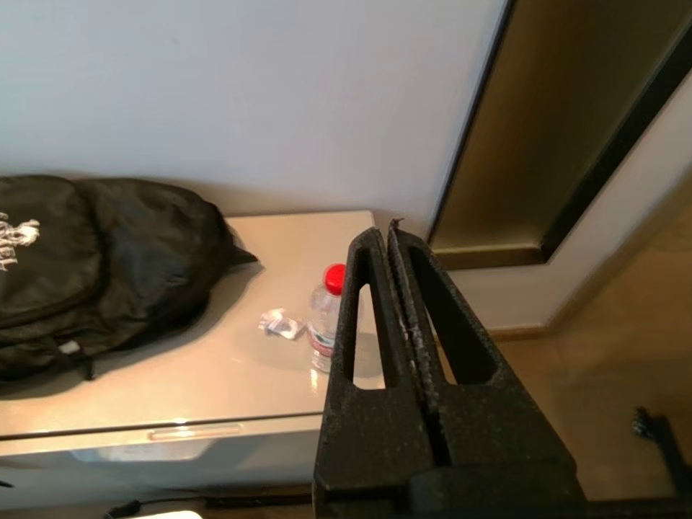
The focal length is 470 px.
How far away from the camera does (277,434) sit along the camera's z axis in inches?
23.29

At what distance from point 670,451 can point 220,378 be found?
1.294 m

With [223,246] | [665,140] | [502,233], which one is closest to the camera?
[223,246]

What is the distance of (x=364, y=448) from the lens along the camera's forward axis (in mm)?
75

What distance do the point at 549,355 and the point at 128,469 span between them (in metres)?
1.253

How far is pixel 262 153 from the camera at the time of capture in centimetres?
65.8

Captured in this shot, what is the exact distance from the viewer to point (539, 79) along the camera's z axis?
62.1cm

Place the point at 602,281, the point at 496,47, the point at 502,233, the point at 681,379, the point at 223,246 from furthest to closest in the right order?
1. the point at 681,379
2. the point at 602,281
3. the point at 502,233
4. the point at 223,246
5. the point at 496,47

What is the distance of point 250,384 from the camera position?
61.0 cm

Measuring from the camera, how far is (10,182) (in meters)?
0.601

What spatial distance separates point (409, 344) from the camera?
92 millimetres

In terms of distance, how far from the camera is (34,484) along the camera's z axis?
2.168 ft

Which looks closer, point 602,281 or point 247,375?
point 247,375

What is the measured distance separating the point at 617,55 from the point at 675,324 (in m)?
1.268

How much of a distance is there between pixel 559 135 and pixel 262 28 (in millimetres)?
478

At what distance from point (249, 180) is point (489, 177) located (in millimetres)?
395

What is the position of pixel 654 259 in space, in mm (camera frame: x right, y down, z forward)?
(1072, 2, 1657)

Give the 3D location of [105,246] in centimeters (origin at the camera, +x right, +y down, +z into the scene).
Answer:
(-32.8, -1.8, 61.3)

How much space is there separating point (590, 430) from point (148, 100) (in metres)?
1.418

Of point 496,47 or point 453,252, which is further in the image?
point 453,252

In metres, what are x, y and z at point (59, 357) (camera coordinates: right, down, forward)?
(-0.355, 0.121, 0.552)

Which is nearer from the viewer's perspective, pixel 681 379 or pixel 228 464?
pixel 228 464

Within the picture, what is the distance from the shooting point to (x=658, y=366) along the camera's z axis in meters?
1.476
